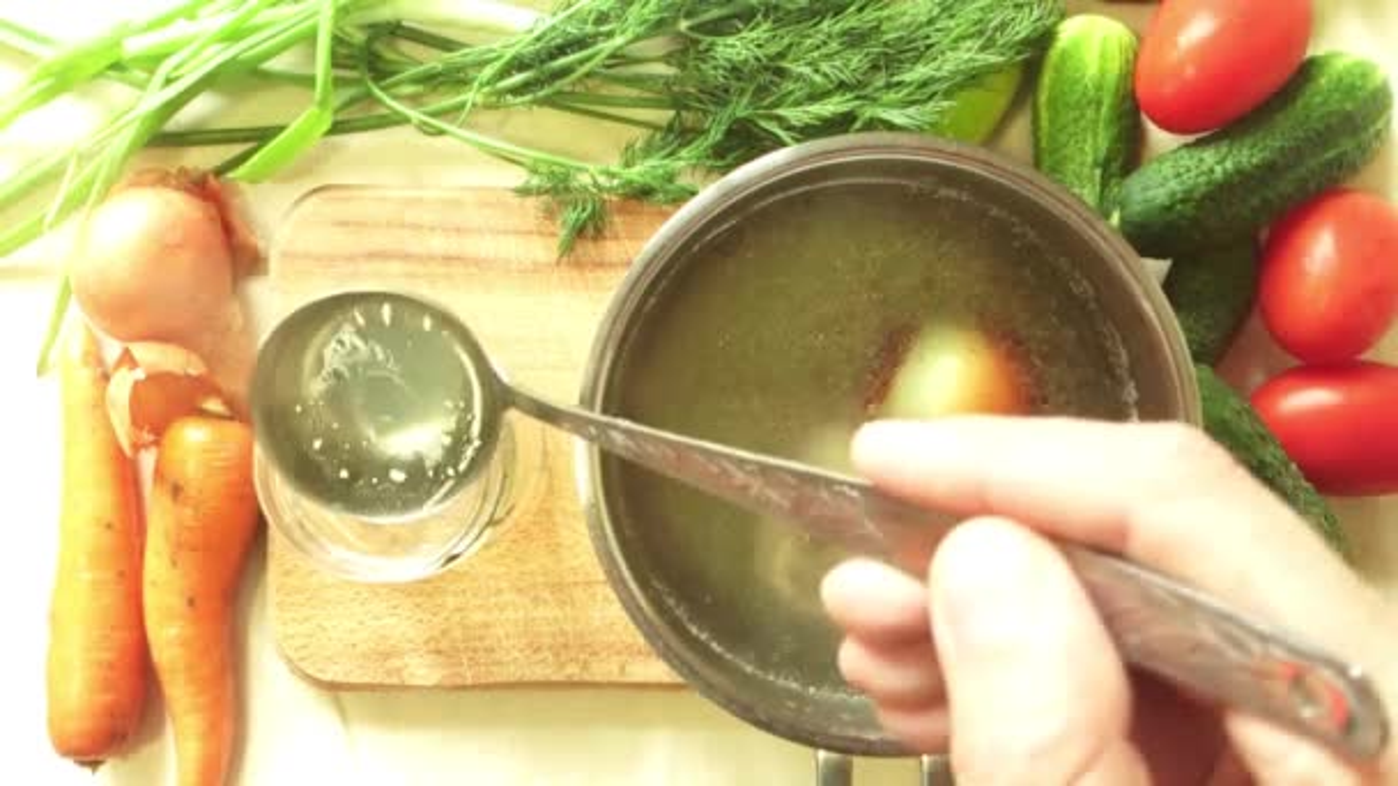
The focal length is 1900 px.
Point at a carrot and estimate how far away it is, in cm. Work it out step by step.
Pixel: (93, 573)
Endpoints: (83, 325), (97, 761)
Size in the image = sqrt((97 - 83)^2 + (761 - 325)^2) = 436 px
True size ≈ 15.5 cm
Distance from the camera = focal length * true size / size in the image = 1900 * 15.5 / 436 = 67.5 cm
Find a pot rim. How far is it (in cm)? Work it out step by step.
Pixel: (704, 221)
Endpoints: (612, 589), (1003, 157)
Size in the image = sqrt((1003 - 612)^2 + (589 - 157)^2) = 583 px
True size ≈ 18.4 cm
Distance from the camera = focal length * true size / size in the image = 1900 * 18.4 / 583 = 60.0 cm
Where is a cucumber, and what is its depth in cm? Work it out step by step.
Pixel: (1261, 162)
Endpoints: (1127, 237), (1387, 86)
Size in the image = sqrt((1387 - 1127)^2 + (237 - 86)^2) = 301 px
True size ≈ 10.1 cm
Distance from the camera = focal length * true size / size in the image = 1900 * 10.1 / 301 = 63.8 cm
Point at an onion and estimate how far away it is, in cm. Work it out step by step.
Pixel: (152, 265)
Endpoints: (72, 283), (228, 247)
Size in the image = sqrt((228 - 72)^2 + (283 - 247)^2) = 160 px
True size ≈ 5.5 cm
Distance from the camera = focal length * true size / size in the image = 1900 * 5.5 / 160 = 65.3 cm
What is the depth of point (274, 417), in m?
0.614
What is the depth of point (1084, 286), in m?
0.619
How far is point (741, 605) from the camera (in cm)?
62.4
